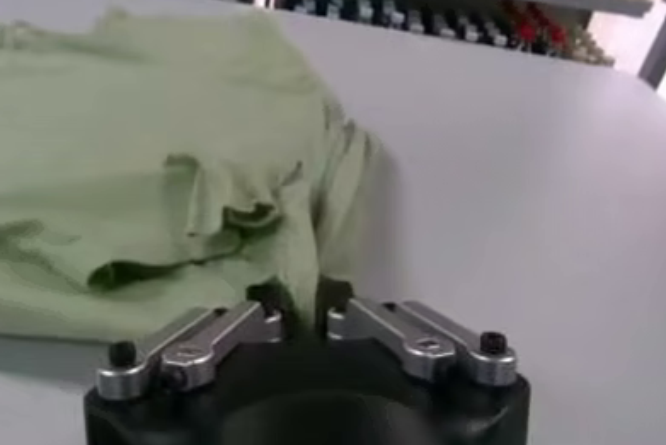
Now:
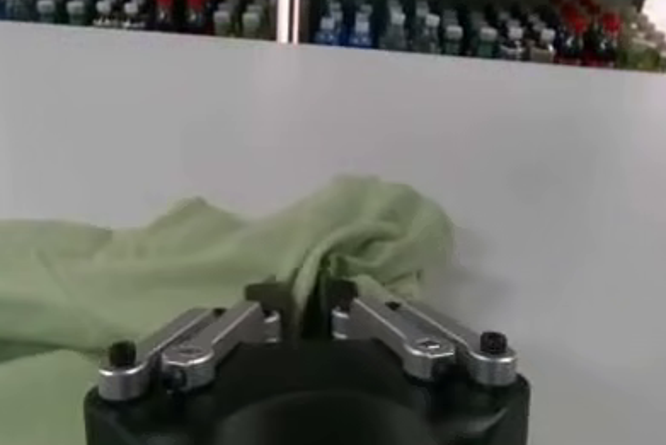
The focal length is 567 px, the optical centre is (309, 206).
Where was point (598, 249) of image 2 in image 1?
[491, 168]
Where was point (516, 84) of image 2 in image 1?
[451, 57]
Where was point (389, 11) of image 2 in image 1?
[358, 5]
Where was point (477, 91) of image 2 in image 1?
[418, 58]
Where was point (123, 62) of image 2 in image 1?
[122, 7]
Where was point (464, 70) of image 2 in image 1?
[410, 43]
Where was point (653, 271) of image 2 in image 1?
[528, 185]
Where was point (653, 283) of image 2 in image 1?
[526, 191]
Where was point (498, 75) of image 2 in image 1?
[437, 49]
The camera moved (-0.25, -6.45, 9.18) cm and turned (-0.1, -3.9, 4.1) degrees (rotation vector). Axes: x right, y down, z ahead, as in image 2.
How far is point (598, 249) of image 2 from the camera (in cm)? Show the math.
In image 1: (491, 168)
Lens distortion: small
Without the rotation = (491, 168) rotated by (0.1, 3.9, -4.1) degrees = (531, 151)
Shift in y = 151 - 249 = -98 px
Pixels from centre = 151 - 206 = -55 px
Depth = (focal length * move down - pixels from centre * move ahead) / shift = (567 * (-6.45) - (-55) * 9.18) / (-98) = (-3657.15 - (-504.9)) / (-98) = -3152.25 / (-98) = 32.2 cm
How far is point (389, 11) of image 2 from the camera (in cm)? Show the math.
In image 1: (358, 5)
Lens distortion: small
Without the rotation = (358, 5) rotated by (0.1, 3.9, -4.1) degrees = (382, -2)
Shift in y = -2 - 11 = -13 px
Pixels from centre = -2 - 206 = -208 px
Depth = (focal length * move down - pixels from centre * move ahead) / shift = (567 * (-6.45) - (-208) * 9.18) / (-13) = (-3657.15 - (-1909.44)) / (-13) = -1747.71 / (-13) = 134.4 cm
